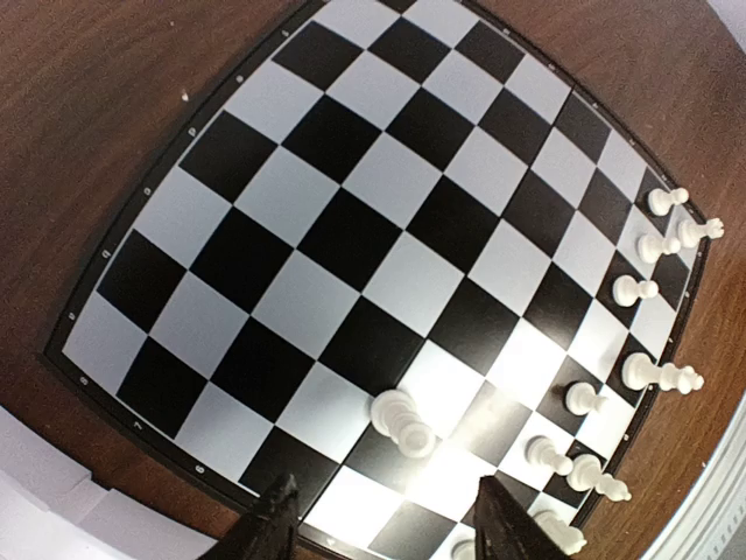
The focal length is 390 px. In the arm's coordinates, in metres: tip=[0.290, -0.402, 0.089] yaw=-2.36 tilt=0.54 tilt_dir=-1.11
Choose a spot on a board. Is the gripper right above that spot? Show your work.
Board: at (400, 204)
Going straight down, the gripper lands at: (359, 434)
Offset right in the image ~ 0.016 m
Offset up in the image ~ 0.094 m
Image right, in the arm's axes = (cos(yaw), sin(yaw)) = (cos(-2.36), sin(-2.36)) = (-0.710, -0.704)
Image up, in the arm's axes = (-sin(yaw), cos(yaw)) = (0.704, -0.710)
Move = offset right * image right + offset up * image up = 0.016 * (-0.710, -0.704) + 0.094 * (0.704, -0.710) = (0.055, -0.078) m
Goal = tip + move = (0.290, -0.402) + (0.055, -0.078) = (0.345, -0.480) m
Length of the move = sqrt(0.055**2 + (-0.078)**2) = 0.095 m
Lined up (within 0.02 m)? 0.095 >= 0.02, so no
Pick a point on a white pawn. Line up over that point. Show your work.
White pawn: at (398, 420)
Going straight down, the gripper lands at: (359, 434)
Offset right in the image ~ 0.011 m
Offset up in the image ~ 0.011 m
Image right, in the arm's axes = (cos(yaw), sin(yaw)) = (cos(-2.36), sin(-2.36)) = (-0.710, -0.704)
Image up, in the arm's axes = (-sin(yaw), cos(yaw)) = (0.704, -0.710)
Move = offset right * image right + offset up * image up = 0.011 * (-0.710, -0.704) + 0.011 * (0.704, -0.710) = (0.000, -0.016) m
Goal = tip + move = (0.290, -0.402) + (0.000, -0.016) = (0.290, -0.418) m
Length of the move = sqrt(0.000**2 + (-0.016)**2) = 0.016 m
Lined up to begin with (within 0.02 m)? 0.016 < 0.02, so yes
